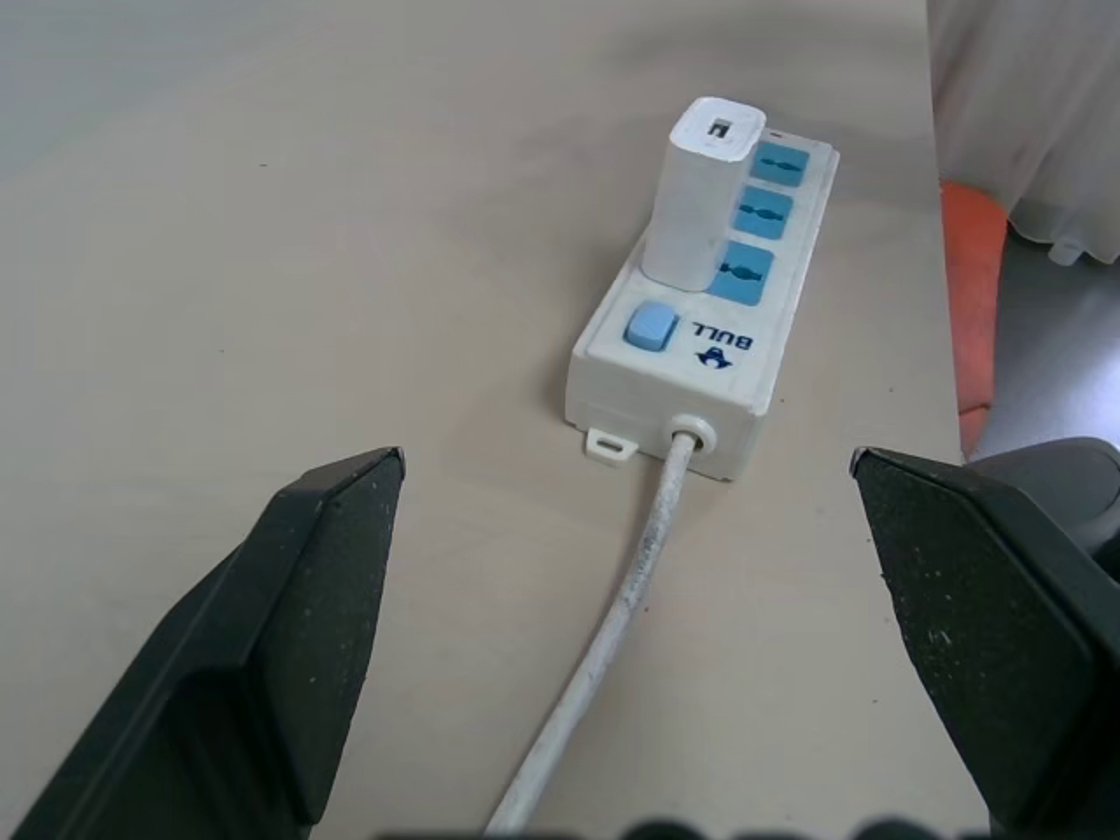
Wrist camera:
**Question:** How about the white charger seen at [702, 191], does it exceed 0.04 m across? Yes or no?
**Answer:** No

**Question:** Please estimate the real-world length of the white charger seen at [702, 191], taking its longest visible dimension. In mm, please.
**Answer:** 53

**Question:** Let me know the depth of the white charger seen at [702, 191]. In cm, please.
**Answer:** 18.2

